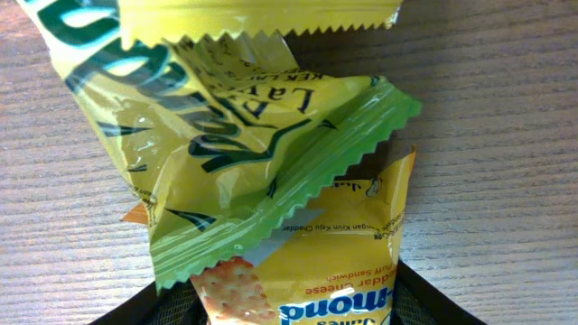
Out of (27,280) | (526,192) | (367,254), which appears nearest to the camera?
(367,254)

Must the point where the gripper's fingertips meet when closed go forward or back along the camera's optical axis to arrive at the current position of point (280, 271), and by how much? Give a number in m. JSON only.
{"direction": "back", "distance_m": 0.027}

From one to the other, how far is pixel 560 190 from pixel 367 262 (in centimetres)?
6.9

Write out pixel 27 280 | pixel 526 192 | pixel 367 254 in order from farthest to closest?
1. pixel 27 280
2. pixel 526 192
3. pixel 367 254

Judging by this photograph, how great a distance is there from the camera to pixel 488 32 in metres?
0.073

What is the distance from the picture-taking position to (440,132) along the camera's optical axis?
0.083m

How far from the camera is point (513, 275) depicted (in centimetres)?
10.2

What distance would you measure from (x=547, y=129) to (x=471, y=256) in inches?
1.82

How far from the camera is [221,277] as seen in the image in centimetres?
6.9

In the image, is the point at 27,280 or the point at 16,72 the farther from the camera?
the point at 27,280

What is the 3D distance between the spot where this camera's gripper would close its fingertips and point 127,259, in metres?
0.059

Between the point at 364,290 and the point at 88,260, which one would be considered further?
the point at 88,260

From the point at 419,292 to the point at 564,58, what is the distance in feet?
0.230

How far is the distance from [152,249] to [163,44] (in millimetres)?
40

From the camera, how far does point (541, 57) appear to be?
0.075 meters

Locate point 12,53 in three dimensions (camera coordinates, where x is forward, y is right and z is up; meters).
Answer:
(0.080, -0.077, 0.030)

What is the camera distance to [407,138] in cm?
8.4

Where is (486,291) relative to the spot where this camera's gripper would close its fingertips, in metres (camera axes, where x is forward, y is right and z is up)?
(0.009, 0.071, -0.013)

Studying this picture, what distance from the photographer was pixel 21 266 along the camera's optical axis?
109 mm

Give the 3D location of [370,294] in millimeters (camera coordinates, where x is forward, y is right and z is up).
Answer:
(70, 19, -32)

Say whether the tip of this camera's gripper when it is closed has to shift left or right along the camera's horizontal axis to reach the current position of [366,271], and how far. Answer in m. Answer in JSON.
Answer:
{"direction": "right", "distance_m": 0.019}

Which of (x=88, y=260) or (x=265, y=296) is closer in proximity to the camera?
(x=265, y=296)

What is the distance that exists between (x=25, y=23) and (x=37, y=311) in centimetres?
11.0

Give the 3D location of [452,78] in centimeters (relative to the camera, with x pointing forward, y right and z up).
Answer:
(7.8, 4.3, 2.3)

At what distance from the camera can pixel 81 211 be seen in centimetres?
9.9

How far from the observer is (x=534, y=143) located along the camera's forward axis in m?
0.083

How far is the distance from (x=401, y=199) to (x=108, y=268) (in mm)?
106
